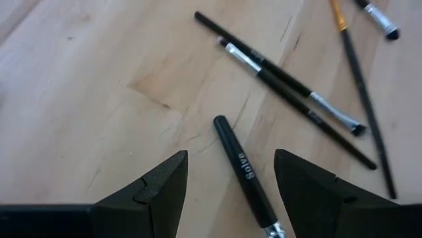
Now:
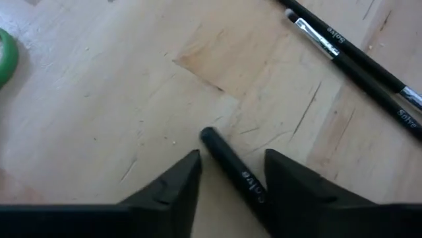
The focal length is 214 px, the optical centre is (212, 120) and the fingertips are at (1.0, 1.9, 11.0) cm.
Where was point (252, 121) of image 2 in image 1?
[194, 130]
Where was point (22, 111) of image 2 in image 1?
out of view
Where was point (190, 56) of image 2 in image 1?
[141, 81]
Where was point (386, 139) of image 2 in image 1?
[301, 134]
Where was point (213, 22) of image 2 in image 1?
[159, 51]
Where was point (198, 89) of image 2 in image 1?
[149, 108]
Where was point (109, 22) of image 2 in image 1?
[70, 57]
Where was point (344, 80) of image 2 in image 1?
[267, 91]
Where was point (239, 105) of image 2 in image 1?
[183, 118]
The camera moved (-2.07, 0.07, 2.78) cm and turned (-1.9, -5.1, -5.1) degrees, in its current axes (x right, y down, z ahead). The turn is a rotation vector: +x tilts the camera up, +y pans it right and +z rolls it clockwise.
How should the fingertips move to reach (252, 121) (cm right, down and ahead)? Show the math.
Match in image 1: (194, 130)
Lens distortion: small
Without the rotation = (194, 130) rotated by (1.9, 5.1, 5.1) degrees = (213, 122)
Shift in x = 213 - 252 = -39 px
Pixels from centre = 213 - 212 = 1 px
Depth = (focal length * move right - pixels from centre * move ahead) / shift = (214 * (-2.07) - 1 * 2.78) / (-39) = (-442.98 - 2.78) / (-39) = -445.76 / (-39) = 11.4 cm
Right of the camera = (x - centre x) * depth / focal length = (252 - 212) * 11.4 / 214 = 2.1 cm
Down from the camera = (y - centre y) * depth / focal length = (121 - 120) * 11.4 / 214 = 0.1 cm
From the fingertips = (right, down, depth) - fingertips = (2.1, 0.1, 11.4) - (1.0, 1.9, 11.0) = (1.1, -1.8, 0.4) cm
Between the fingers? maybe
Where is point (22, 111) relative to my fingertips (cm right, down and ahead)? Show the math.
Match in image 1: out of view, so can't triangulate
Estimated depth ~ 11.1 cm
Right of the camera = (x - centre x) * depth / focal length = (22 - 212) * 11.1 / 214 = -9.9 cm
Down from the camera = (y - centre y) * depth / focal length = (111 - 120) * 11.1 / 214 = -0.5 cm
From the fingertips = (right, down, depth) - fingertips = (-9.9, -0.5, 11.1) - (1.0, 1.9, 11.0) = (-10.9, -2.4, 0.1) cm
Between the fingers? no
